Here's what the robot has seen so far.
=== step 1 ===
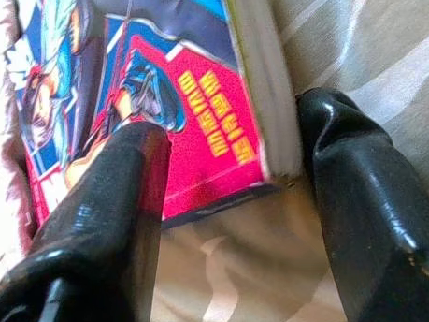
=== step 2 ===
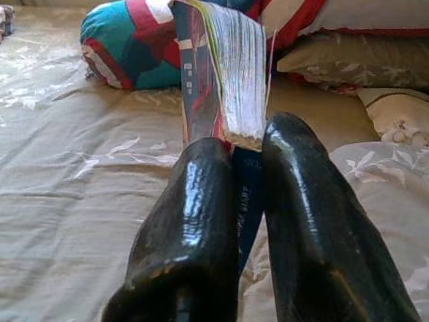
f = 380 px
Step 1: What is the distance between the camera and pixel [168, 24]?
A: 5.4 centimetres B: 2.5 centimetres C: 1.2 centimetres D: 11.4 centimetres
D
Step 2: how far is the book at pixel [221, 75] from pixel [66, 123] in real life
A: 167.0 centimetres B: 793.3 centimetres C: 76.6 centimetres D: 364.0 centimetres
C
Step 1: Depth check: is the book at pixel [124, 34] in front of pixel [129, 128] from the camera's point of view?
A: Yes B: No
B
